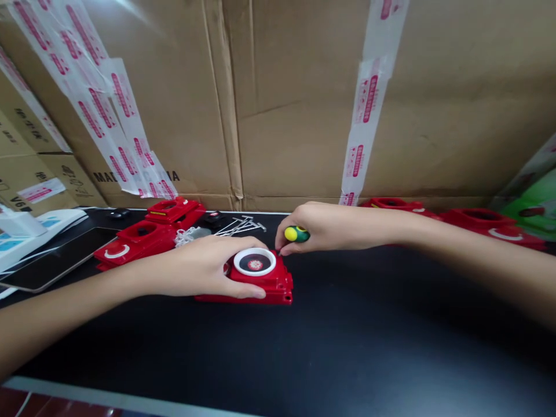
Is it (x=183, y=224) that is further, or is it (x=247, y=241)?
(x=183, y=224)

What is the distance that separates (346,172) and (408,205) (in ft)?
0.488

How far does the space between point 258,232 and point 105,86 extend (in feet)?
1.507

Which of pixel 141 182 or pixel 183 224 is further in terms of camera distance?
pixel 141 182

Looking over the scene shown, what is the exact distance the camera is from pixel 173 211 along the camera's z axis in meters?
0.354

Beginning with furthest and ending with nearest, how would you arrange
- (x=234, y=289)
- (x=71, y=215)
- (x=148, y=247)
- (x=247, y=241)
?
(x=71, y=215) → (x=148, y=247) → (x=247, y=241) → (x=234, y=289)

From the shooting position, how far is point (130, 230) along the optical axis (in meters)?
0.274

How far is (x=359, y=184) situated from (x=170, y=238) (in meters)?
0.424

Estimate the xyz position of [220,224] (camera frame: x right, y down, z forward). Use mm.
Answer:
(-127, 46, 383)

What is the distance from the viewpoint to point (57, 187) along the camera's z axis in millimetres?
379

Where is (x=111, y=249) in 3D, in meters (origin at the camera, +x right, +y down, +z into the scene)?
(-0.256, 0.085, 0.238)

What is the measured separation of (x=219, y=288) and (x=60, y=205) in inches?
22.85

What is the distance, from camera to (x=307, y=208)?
0.219 m

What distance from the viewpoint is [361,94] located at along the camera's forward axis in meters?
0.325

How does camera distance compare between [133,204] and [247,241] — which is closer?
[247,241]

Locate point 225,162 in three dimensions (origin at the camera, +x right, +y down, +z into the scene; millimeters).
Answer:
(-119, -136, 388)

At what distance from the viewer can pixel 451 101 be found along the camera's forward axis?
0.342 meters

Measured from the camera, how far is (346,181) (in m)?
0.433

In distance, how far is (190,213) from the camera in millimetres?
392

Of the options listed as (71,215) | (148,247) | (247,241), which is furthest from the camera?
(71,215)

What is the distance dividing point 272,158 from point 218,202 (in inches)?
7.65

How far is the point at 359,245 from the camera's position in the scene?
20.4 cm

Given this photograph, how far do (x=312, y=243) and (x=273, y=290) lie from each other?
3.50 inches
